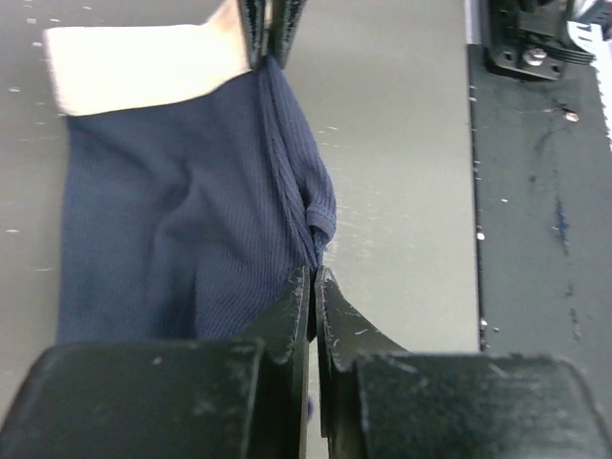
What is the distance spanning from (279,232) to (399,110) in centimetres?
13.7

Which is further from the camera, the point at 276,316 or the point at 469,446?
the point at 276,316

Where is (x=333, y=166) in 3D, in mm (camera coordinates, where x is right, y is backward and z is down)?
(13, -225, -38)

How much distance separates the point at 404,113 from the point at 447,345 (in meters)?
0.149

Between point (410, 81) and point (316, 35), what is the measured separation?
0.233 ft

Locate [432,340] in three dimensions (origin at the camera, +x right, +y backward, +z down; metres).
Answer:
(0.069, -0.209, 0.062)

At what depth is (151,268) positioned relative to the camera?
0.177 metres

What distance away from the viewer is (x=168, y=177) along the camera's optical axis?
0.187 meters

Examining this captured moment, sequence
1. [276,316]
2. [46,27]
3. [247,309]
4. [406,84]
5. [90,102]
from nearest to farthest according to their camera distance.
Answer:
1. [276,316]
2. [247,309]
3. [90,102]
4. [46,27]
5. [406,84]

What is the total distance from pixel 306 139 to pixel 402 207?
0.295 ft

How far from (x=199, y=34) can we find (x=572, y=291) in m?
0.265

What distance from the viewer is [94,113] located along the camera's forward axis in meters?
0.189

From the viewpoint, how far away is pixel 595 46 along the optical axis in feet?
1.004

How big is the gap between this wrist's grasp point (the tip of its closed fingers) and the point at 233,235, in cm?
4.6

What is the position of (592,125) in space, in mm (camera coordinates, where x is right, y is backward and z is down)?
(211, -277, -78)

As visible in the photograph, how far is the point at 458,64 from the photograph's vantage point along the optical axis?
27.1 cm

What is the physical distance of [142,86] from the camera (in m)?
0.190

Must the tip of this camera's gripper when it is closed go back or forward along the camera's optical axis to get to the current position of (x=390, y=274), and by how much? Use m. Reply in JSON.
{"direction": "forward", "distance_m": 0.065}

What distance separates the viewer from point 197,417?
30mm

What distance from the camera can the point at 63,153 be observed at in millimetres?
192

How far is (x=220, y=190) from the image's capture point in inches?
7.05

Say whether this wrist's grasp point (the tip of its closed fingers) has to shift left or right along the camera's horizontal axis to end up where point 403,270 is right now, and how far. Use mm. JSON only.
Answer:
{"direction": "right", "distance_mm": 53}

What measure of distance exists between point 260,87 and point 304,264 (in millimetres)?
86

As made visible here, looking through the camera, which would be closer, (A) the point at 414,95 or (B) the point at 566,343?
(B) the point at 566,343

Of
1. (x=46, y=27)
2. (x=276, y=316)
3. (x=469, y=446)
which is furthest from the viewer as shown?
(x=46, y=27)

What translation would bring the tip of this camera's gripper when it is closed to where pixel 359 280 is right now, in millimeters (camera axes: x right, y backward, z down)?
(26, -60, 9)

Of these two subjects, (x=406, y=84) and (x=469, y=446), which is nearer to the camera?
(x=469, y=446)
